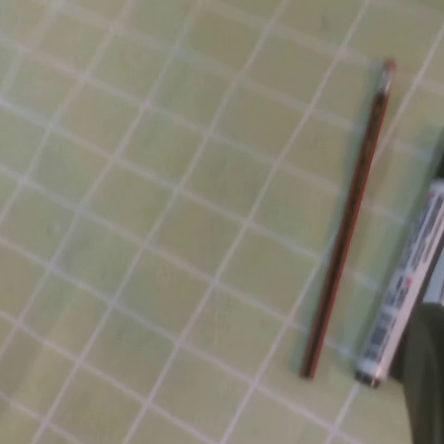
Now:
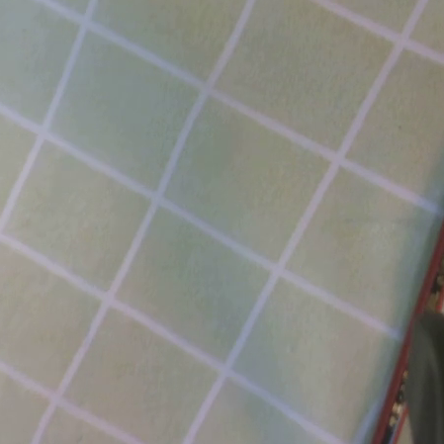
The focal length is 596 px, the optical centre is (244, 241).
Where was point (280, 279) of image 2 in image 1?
[278, 169]
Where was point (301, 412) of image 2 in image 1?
[293, 246]
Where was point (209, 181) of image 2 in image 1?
[240, 125]
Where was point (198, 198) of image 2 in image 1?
[234, 135]
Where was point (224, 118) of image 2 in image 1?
[249, 93]
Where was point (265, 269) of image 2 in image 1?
[269, 165]
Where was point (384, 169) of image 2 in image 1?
[334, 113]
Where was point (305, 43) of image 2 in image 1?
[291, 56]
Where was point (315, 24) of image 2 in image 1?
[296, 47]
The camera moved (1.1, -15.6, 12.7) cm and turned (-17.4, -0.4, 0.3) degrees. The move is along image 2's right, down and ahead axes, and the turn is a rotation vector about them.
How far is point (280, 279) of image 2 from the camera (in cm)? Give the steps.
Same point in image 1: (278, 169)
Lens distortion: small
Corrected for the turn = (278, 169) rotated by (17.4, 0.4, -0.3) degrees = (285, -28)
Parallax in y = -28 − 279 = -307 px
Pixels from centre = -28 − 241 = -269 px
Depth = (focal length × move down − pixels from centre × move ahead) ÷ parallax = (596 × (-15.6) − (-269) × 12.7) ÷ (-307) = (-9297.6 − (-3416.3)) ÷ (-307) = -5881.3 ÷ (-307) = 19.2 cm
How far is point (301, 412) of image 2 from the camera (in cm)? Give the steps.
Same point in image 1: (293, 246)
Lens distortion: small
Corrected for the turn = (293, 246) rotated by (17.4, 0.4, -0.3) degrees = (299, 59)
Parallax in y = 59 − 412 = -353 px
Pixels from centre = 59 − 241 = -182 px
Depth = (focal length × move down − pixels from centre × move ahead) ÷ parallax = (596 × (-15.6) − (-182) × 12.7) ÷ (-353) = (-9297.6 − (-2311.4)) ÷ (-353) = -6986.2 ÷ (-353) = 19.8 cm
